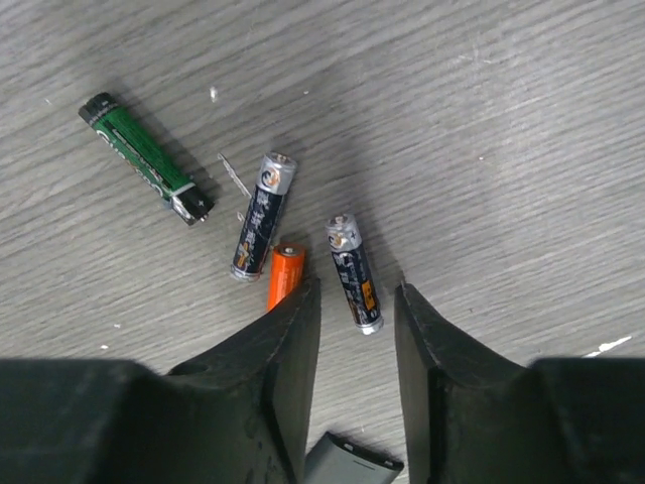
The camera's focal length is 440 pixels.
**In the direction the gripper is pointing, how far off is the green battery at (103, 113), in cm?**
about 2.0 centimetres

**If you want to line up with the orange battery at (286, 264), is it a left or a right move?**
left

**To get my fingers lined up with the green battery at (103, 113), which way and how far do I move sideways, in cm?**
left by 6.8 centimetres

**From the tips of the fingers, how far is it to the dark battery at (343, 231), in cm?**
about 2.5 centimetres

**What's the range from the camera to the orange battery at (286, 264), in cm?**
about 13.7 centimetres

